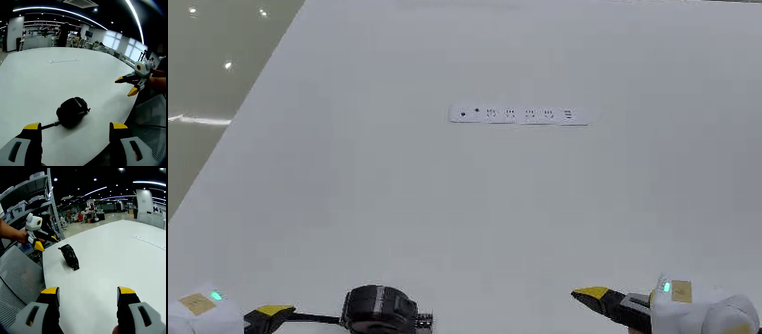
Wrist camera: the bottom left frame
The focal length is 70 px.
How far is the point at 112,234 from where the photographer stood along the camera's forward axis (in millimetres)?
514

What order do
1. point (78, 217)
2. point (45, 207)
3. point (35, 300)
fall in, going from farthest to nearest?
1. point (78, 217)
2. point (45, 207)
3. point (35, 300)

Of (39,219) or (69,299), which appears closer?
(69,299)

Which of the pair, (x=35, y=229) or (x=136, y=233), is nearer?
(x=35, y=229)

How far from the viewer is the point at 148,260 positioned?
0.220 metres

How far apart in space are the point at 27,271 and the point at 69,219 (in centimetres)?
588.1

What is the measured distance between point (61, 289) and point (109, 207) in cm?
688.0

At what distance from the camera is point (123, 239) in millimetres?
421

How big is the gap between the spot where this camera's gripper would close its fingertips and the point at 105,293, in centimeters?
9.4

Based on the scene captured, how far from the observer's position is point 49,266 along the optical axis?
0.355 metres

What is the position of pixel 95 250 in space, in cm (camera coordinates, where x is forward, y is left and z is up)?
(38.0, -6.4, 0.1)

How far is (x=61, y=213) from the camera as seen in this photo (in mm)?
5497

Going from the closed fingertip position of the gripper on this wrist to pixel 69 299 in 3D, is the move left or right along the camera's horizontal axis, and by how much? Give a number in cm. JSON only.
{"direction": "left", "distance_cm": 5.9}

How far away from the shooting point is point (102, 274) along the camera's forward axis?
9.46 inches

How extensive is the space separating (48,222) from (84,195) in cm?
567.5

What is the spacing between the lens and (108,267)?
0.264 meters

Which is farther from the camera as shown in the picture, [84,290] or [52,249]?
[52,249]

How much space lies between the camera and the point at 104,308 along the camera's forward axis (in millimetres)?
140

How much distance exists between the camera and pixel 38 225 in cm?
28.6

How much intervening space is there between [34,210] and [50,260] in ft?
2.904

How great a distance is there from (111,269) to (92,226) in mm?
3737

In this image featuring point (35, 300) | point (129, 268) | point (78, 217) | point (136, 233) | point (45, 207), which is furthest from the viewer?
point (78, 217)

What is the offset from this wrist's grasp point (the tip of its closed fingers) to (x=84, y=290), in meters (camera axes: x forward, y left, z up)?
(0.082, 0.011, -0.056)

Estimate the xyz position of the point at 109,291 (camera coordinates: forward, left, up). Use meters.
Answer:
(0.179, -0.074, -0.118)

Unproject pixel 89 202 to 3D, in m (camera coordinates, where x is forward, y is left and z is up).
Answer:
(5.201, -0.485, 4.175)

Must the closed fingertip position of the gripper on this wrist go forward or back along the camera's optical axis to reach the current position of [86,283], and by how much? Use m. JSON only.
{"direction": "forward", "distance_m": 0.102}

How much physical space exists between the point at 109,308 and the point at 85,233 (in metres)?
0.628
